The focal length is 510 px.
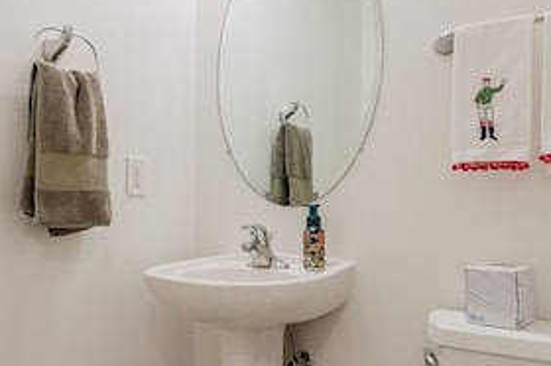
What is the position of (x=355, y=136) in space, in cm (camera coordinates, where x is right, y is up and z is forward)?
(23, 13, 150)

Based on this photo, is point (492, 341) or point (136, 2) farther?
point (136, 2)

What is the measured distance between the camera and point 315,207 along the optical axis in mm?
1467

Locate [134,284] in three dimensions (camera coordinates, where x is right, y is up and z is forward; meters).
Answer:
(-0.45, -0.32, 1.61)

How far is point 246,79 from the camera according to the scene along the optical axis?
1.75m

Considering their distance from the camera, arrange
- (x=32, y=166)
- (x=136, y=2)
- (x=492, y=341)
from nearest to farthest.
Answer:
(x=492, y=341) < (x=32, y=166) < (x=136, y=2)

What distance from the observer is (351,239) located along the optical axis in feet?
4.89

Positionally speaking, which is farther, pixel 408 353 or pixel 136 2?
pixel 136 2

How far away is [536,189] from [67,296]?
4.09ft

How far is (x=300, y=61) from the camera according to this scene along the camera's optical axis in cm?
164

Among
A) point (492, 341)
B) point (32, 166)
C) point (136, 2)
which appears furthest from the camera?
point (136, 2)

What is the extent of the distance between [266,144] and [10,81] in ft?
2.46

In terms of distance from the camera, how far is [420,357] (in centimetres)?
137

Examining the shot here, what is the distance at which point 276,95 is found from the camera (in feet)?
5.50

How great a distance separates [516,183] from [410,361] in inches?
21.4

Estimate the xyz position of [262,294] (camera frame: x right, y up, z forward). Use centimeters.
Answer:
(-3, -26, 120)

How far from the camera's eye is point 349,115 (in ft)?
4.96

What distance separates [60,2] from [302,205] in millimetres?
890

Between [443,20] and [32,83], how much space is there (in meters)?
1.08

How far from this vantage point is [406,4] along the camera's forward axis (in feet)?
4.74

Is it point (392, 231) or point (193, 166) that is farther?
point (193, 166)

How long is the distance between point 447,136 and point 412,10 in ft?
1.20

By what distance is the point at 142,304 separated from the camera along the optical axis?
1.63 m
